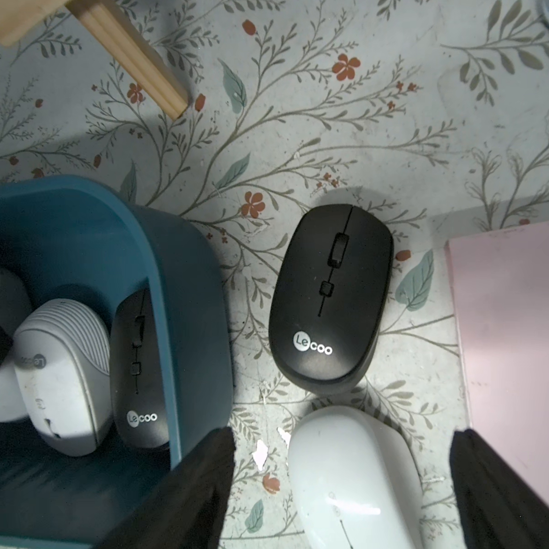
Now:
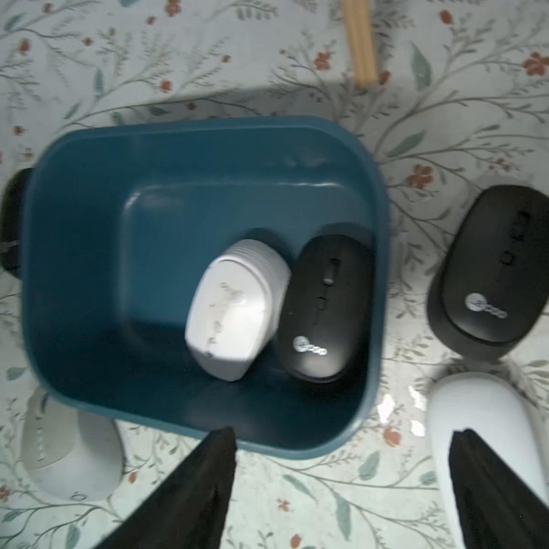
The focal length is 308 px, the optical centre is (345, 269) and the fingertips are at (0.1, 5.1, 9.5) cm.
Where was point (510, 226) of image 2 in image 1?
[328, 252]
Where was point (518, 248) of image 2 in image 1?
[337, 277]
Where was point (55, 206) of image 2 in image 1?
out of view
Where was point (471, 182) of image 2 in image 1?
[302, 204]
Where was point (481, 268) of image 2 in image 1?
[303, 304]
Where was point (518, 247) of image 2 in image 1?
[337, 275]
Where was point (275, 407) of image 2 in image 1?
[132, 478]
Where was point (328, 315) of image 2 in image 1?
[145, 379]
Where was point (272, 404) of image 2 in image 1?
[129, 475]
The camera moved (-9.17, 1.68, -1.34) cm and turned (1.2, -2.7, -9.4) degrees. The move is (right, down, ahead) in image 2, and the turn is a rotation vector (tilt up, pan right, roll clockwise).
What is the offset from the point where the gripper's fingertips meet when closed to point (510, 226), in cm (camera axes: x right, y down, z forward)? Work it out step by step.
Match in image 1: (328, 252)
Lens distortion: small
Without the rotation = (328, 252) rotated by (-1.2, 2.7, 9.4) degrees = (345, 257)
Disparity in x = 345 - 510 = -165 px
Pixels from centre = 345 - 345 = 0 px
Depth = (focal length × move right - pixels from centre × move ahead) / disparity = (308 × (-9.17) - 0 × (-1.34)) / (-165) = (-2824.36 - 0) / (-165) = -2824.36 / (-165) = 17.1 cm
Right of the camera ≈ 9.2 cm
Down from the camera ≈ -2.2 cm
Offset = (right, down, depth) - fingertips = (9.2, -2.2, 17.1) - (0.1, 5.1, 9.5) = (9.1, -7.3, 7.6) cm
Would the fingertips close on that exact spot? no
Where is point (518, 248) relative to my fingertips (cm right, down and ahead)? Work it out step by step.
Match in image 1: (337, 277)
Lens distortion: small
Without the rotation = (337, 277) rotated by (-1.2, 2.7, 9.4) degrees = (350, 283)
Disparity in x = 350 - 518 = -168 px
Pixels from centre = 350 - 345 = 5 px
Depth = (focal length × move right - pixels from centre × move ahead) / disparity = (308 × (-9.17) - 5 × (-1.34)) / (-168) = (-2824.36 - (-6.7)) / (-168) = -2817.66 / (-168) = 16.8 cm
Right of the camera = (x - centre x) × depth / focal length = (518 - 345) × 16.8 / 308 = 9.4 cm
Down from the camera = (y - centre y) × depth / focal length = (248 - 269) × 16.8 / 308 = -1.1 cm
Offset = (right, down, depth) - fingertips = (9.4, -1.1, 16.8) - (0.1, 5.1, 9.5) = (9.3, -6.2, 7.3) cm
Would the fingertips close on that exact spot? no
